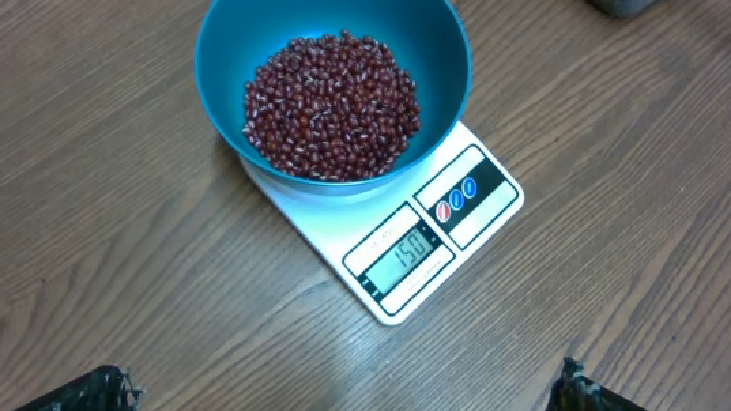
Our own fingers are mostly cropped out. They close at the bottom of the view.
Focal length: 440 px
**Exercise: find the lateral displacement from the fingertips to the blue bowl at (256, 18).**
left by 0.061 m

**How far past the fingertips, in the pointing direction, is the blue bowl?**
0.268 m

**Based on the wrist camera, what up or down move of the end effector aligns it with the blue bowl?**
up by 0.074 m

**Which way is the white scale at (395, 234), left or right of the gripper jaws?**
right

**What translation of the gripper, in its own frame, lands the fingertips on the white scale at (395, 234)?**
right by 0.037 m, down by 0.069 m and forward by 0.222 m

